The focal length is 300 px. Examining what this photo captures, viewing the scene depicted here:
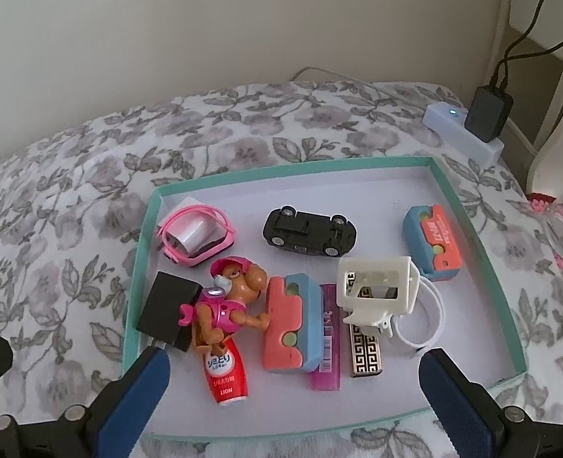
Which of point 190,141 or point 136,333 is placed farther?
point 190,141

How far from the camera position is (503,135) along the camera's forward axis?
1.301 feet

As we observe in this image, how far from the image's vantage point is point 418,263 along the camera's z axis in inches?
9.16

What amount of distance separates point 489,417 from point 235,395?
0.524ft

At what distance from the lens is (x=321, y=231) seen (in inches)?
9.56

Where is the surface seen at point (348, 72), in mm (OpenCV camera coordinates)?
(117, -284, 484)

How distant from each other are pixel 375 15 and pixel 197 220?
44.5 cm

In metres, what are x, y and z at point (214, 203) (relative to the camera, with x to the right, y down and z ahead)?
(-0.069, -0.027, 0.305)

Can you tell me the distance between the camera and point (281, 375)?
19.7cm

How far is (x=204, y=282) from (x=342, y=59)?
442 mm

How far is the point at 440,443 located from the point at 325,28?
0.563m

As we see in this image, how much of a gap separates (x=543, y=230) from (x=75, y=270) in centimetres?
53.7

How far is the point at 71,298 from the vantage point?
0.256m

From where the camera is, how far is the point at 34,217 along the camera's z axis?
337 mm

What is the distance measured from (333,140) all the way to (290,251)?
17.1 cm

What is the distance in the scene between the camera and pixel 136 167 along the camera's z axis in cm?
36.7

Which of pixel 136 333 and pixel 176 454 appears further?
pixel 136 333

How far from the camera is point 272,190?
306 mm

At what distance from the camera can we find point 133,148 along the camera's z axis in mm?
400

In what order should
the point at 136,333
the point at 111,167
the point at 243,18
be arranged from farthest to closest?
the point at 243,18 > the point at 111,167 > the point at 136,333

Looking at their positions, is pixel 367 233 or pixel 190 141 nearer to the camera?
pixel 367 233

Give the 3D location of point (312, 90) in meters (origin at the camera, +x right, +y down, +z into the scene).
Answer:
(0.047, -0.223, 0.448)

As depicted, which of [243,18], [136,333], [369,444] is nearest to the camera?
[369,444]
